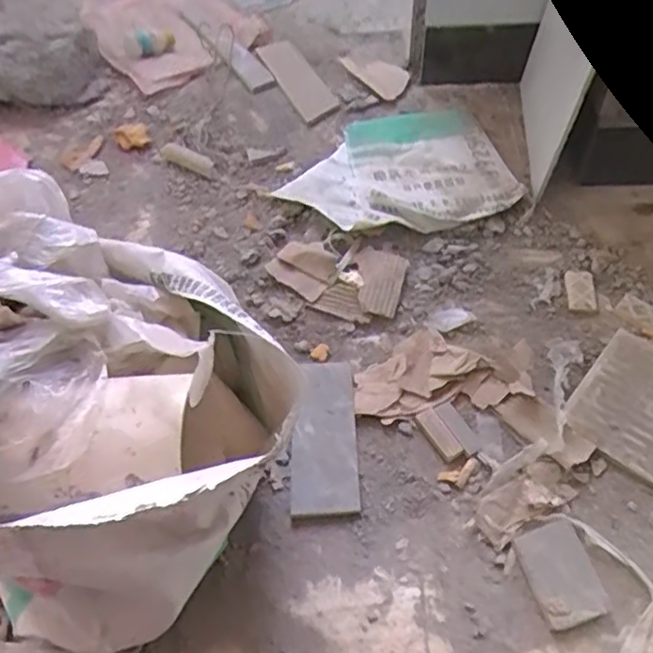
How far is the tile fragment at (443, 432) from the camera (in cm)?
67.0
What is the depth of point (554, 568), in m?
0.57
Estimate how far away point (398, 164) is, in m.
0.85
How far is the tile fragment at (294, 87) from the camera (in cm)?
99.1
